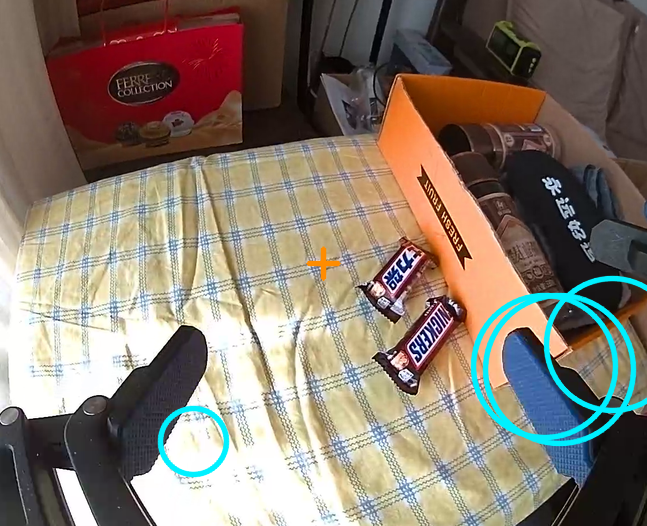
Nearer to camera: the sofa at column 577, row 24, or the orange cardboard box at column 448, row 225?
The nearer one is the orange cardboard box.

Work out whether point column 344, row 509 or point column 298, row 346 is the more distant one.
Point column 298, row 346 is deeper.

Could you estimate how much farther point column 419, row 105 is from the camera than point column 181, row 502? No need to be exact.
My estimate is 16 cm.

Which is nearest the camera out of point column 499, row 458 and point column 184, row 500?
I'd say point column 184, row 500.

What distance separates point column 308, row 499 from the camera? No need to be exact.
It's about 20 cm away.

